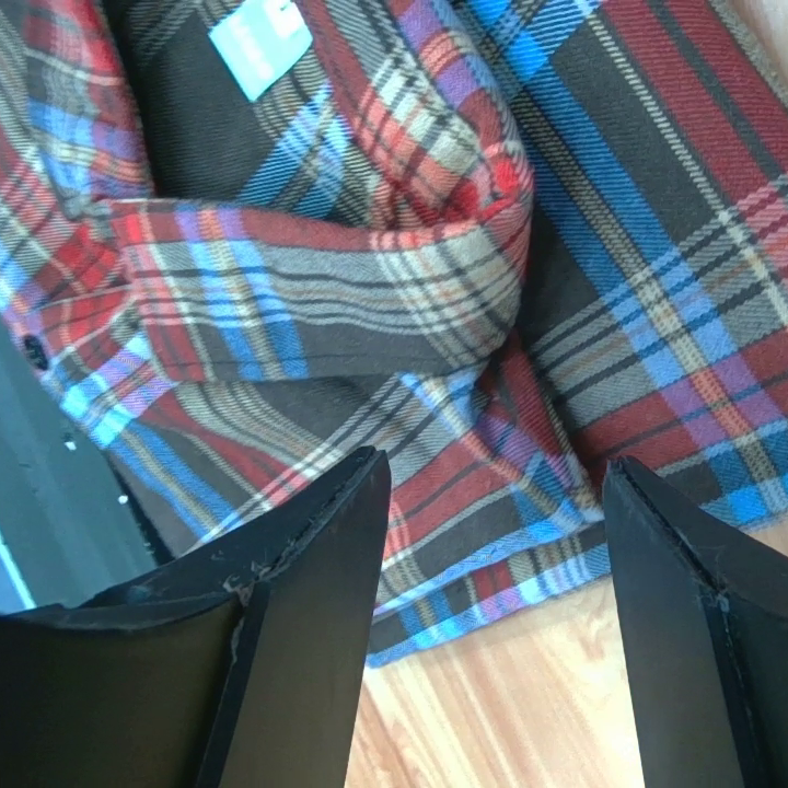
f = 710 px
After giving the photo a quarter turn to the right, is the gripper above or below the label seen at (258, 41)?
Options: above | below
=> below
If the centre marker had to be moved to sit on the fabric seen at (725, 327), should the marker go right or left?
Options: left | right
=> right
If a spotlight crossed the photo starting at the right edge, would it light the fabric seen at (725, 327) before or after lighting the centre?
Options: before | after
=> before
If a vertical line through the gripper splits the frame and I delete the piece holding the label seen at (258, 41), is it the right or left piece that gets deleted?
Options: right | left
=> left
